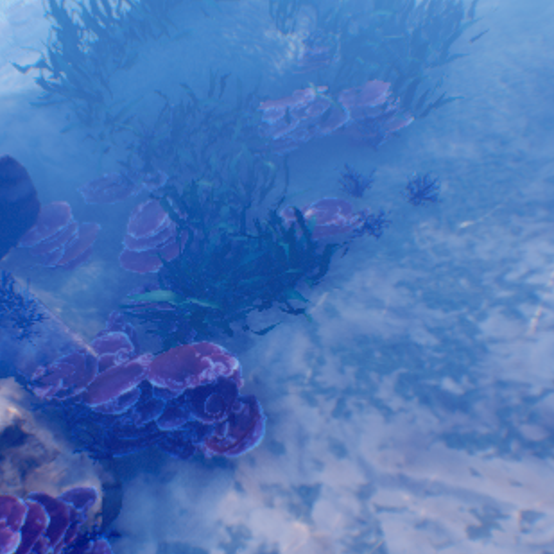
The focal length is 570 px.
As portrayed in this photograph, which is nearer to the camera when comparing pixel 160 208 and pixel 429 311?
pixel 429 311

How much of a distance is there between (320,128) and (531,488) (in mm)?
6435

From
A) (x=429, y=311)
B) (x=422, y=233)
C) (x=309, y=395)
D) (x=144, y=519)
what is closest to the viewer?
(x=144, y=519)

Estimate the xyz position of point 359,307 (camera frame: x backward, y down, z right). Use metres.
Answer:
(-7.94, 0.43, 1.05)

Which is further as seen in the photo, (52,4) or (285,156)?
(52,4)

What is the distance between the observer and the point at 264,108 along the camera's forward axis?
9.92 metres

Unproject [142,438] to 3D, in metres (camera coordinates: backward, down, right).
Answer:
(-6.62, 1.95, -1.63)

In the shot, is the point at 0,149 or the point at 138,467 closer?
the point at 138,467

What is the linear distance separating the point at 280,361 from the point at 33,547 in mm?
3762

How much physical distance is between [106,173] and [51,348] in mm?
4012

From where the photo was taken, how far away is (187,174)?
33.1 feet

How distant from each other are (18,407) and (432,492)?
4.64 meters

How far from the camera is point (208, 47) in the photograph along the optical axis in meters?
10.8

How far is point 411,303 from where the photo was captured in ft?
25.8

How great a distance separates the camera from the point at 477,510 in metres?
5.92

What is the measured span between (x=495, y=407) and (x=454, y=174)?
3851 millimetres

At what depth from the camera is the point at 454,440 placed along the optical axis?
665 centimetres

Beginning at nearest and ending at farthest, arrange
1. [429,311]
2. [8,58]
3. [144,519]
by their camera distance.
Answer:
1. [144,519]
2. [429,311]
3. [8,58]

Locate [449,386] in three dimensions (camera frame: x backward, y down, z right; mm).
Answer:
(-7101, 1323, 1989)

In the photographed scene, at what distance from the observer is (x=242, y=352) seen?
7.71 metres

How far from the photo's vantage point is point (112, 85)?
1066cm

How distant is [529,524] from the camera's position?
18.5 ft

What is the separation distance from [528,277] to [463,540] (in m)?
3.48
